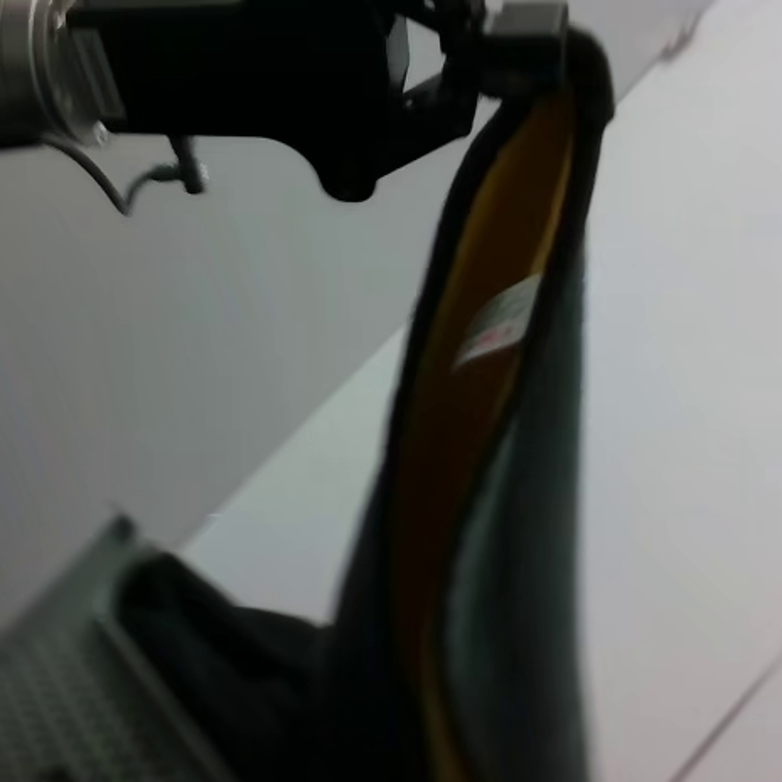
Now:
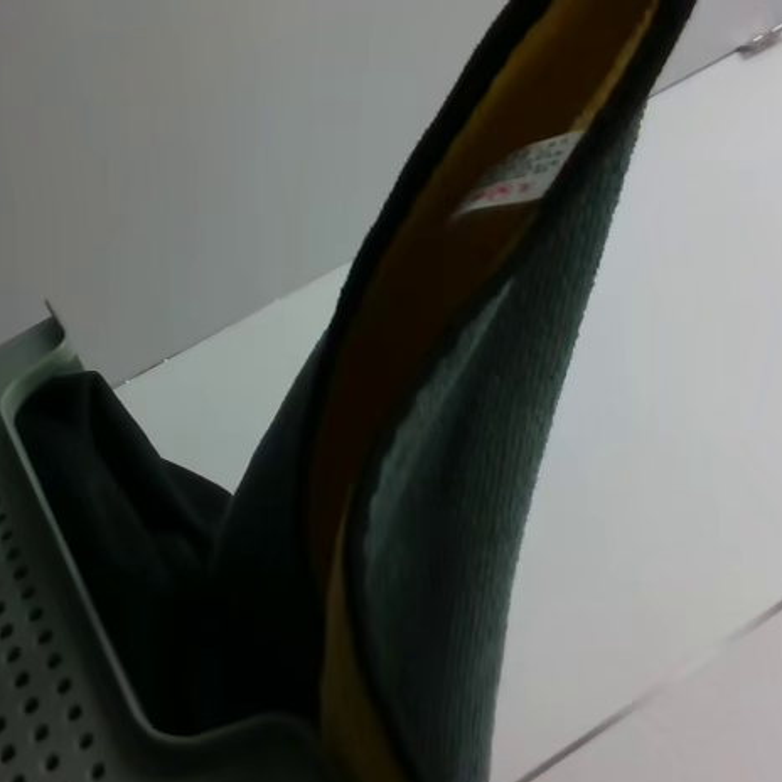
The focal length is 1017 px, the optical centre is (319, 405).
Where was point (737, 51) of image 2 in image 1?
[660, 58]
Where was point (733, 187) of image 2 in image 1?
[690, 191]
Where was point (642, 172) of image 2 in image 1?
[603, 201]
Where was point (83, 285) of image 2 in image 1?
[130, 458]
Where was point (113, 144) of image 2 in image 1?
[123, 329]
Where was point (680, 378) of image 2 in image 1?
[694, 384]
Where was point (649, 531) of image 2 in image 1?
[709, 537]
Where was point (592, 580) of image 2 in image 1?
[670, 598]
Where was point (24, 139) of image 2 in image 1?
[45, 350]
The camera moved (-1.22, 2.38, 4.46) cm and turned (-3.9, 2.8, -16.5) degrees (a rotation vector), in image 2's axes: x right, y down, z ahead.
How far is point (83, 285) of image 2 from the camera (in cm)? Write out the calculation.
Match in image 1: (130, 458)
Lens distortion: small
Corrected for the turn = (130, 458) rotated by (3.9, -2.8, 16.5) degrees = (81, 326)
Parallax in y = 326 − 285 = 41 px
Pixels from centre = 326 − 405 = -79 px
Depth = (focal length × move down − pixels from centre × move ahead) ÷ parallax = (1017 × 2.38 − (-79) × 4.46) ÷ 41 = (2420.46 − (-352.34)) ÷ 41 = 2772.8 ÷ 41 = 67.6 cm
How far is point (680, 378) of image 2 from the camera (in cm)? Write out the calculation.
Match in image 1: (694, 384)
Lens distortion: small
Corrected for the turn = (694, 384) rotated by (3.9, -2.8, 16.5) degrees = (640, 415)
Parallax in x = 640 − 680 = -40 px
Pixels from centre = 640 − 319 = 321 px
Depth = (focal length × move right − pixels from centre × move ahead) ÷ parallax = (1017 × (-1.22) − 321 × 4.46) ÷ (-40) = (-1240.74 − 1431.66) ÷ (-40) = -2672.4 ÷ (-40) = 66.8 cm
